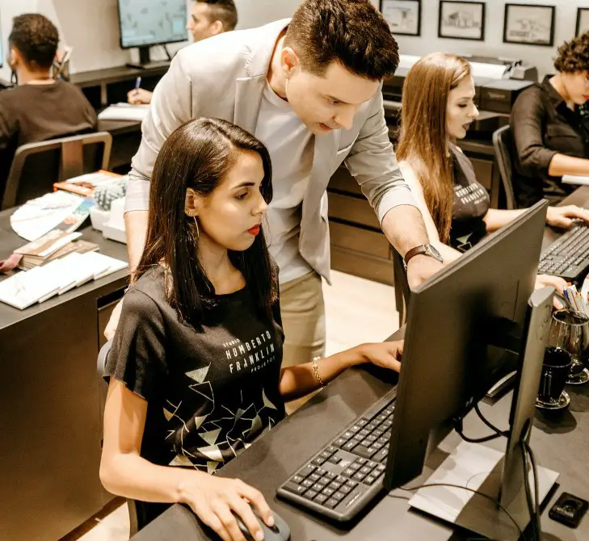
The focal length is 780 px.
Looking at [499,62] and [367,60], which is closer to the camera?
[367,60]

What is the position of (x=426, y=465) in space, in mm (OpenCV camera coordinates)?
(222, 329, 1314)

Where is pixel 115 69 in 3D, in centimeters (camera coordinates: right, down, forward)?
(-114, -129, 500)

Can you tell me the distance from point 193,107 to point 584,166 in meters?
2.05

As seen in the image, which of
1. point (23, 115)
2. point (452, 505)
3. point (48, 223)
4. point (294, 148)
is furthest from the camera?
point (23, 115)

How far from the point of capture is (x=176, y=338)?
141 centimetres

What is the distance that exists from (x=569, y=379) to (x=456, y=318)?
2.20 ft

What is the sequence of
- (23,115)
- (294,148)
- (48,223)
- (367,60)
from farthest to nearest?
(23,115) → (48,223) → (294,148) → (367,60)

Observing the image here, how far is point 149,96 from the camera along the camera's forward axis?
464 cm

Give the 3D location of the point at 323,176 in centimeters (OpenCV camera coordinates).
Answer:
(7, -23, 191)

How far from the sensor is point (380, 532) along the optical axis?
1156 mm

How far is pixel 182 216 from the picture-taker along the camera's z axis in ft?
4.73

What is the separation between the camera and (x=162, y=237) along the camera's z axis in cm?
146

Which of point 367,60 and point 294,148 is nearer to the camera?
point 367,60

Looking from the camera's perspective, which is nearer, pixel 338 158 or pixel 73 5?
pixel 338 158

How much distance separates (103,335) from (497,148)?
5.84 feet

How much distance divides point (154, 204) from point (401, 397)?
668 millimetres

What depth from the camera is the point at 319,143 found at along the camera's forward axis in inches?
73.1

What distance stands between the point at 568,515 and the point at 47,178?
2.61 m

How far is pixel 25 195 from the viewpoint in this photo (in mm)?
3250

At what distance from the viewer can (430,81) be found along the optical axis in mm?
2566

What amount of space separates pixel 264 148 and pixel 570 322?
739 mm

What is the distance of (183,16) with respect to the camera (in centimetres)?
515
